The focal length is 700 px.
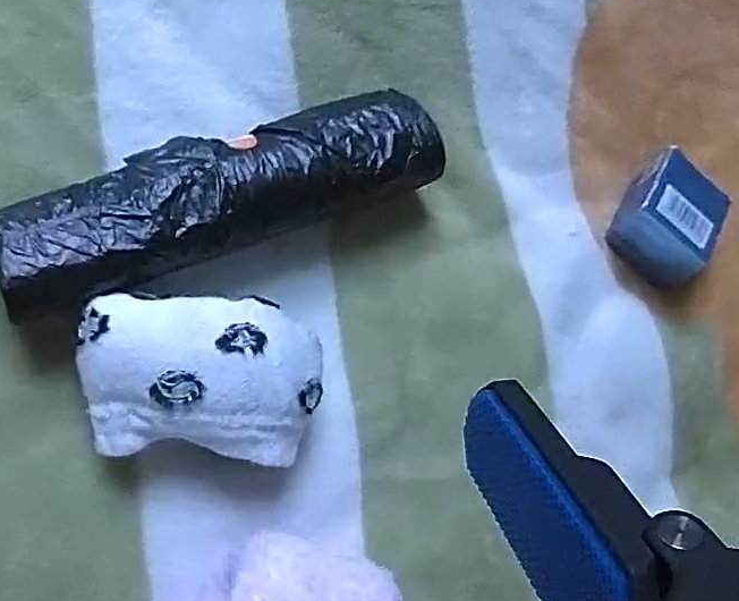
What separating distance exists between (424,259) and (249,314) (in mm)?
77

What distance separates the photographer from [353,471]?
226 millimetres

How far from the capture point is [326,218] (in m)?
0.212

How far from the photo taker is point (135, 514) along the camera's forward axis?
0.197 metres

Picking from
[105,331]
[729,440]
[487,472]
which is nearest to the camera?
[487,472]

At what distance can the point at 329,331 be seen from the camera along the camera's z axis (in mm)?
231

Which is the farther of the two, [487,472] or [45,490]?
[45,490]

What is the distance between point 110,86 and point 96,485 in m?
0.128

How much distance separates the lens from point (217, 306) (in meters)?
0.193

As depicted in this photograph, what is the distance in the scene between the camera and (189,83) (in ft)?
0.720

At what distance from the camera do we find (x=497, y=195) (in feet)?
0.861

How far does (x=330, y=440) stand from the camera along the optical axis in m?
0.225

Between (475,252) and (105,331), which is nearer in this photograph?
(105,331)

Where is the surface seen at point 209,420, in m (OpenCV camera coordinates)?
(-0.044, 0.034, 0.191)

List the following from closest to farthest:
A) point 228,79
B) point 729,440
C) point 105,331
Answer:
point 105,331
point 228,79
point 729,440

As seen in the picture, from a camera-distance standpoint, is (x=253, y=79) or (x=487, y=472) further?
(x=253, y=79)

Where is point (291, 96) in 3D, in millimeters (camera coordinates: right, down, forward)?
(-26, -70, 234)

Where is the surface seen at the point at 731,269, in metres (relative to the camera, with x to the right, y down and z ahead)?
(0.177, -0.008, 0.305)

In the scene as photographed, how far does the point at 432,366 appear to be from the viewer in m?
0.243

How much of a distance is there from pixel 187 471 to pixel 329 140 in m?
0.110

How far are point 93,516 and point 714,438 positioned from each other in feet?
0.842

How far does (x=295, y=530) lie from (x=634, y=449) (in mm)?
141

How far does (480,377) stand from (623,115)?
0.138m
